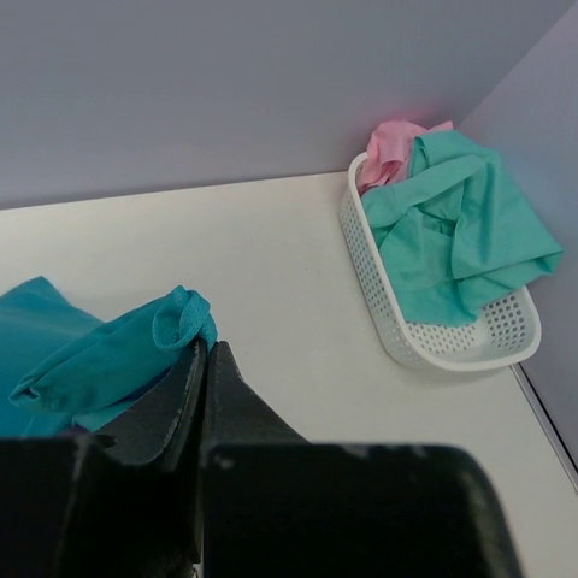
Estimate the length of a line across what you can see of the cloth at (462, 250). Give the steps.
Actual size ~ 23.6 cm
Endpoints: (410, 165), (493, 300)
Size in pixels = sqrt((493 - 410)**2 + (300 - 165)**2) = 158 px
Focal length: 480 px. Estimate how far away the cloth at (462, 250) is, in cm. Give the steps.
Depth = focal length * actual size / size in pixels = 480 * 23.6 / 158 = 71.7 cm
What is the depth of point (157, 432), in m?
0.078
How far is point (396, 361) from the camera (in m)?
0.682
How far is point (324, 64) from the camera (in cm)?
56.0
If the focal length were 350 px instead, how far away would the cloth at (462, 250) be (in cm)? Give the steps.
Depth = focal length * actual size / size in pixels = 350 * 23.6 / 158 = 52.3 cm
